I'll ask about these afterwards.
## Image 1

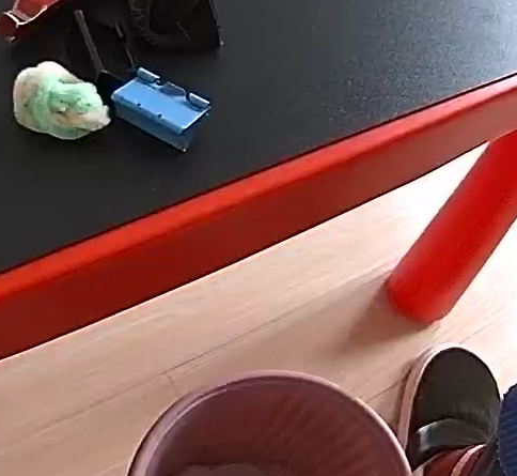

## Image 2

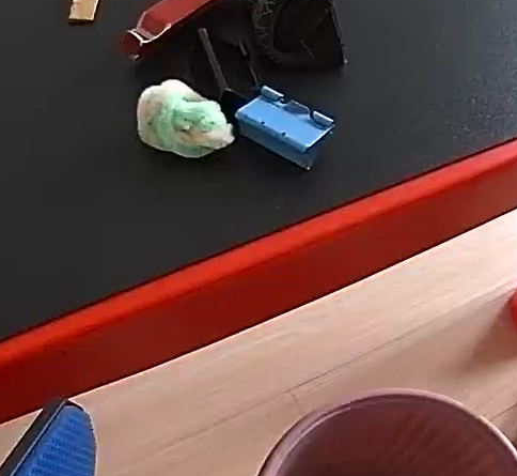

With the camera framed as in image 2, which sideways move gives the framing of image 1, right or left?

Right

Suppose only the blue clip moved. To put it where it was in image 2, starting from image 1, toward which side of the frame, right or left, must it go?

Right

